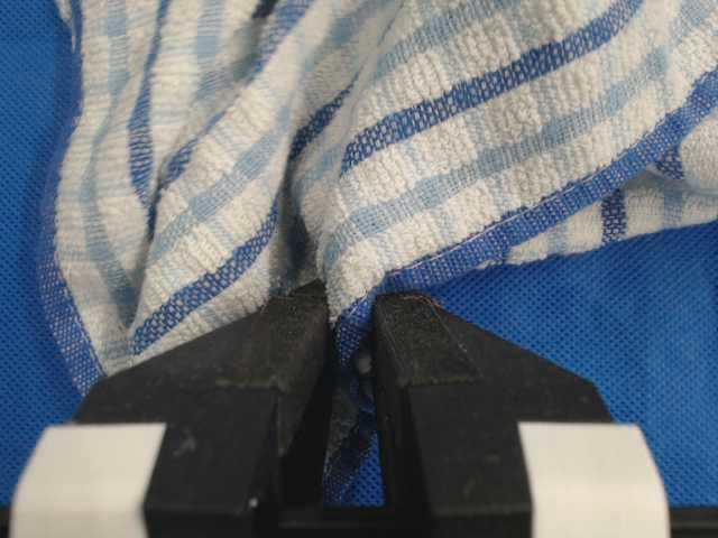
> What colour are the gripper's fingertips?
Black or dark grey.
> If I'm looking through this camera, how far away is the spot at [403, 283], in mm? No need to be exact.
Estimated at 140 mm.
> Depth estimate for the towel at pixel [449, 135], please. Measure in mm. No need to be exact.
It's 141 mm away.
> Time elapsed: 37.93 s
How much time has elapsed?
37.93 seconds have elapsed.
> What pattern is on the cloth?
It has a checked pattern of crossing stripes.
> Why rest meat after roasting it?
Resting helps the meat keep its juices when it is cut.
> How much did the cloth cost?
Can't tell from the photo.
